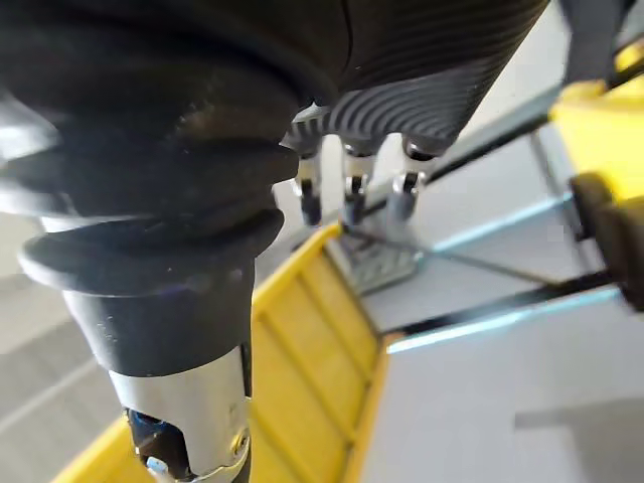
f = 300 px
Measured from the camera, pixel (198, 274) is 6.1 centimeters away.
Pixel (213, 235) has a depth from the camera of 6.2 centimeters.
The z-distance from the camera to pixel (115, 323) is 6.4 centimeters.
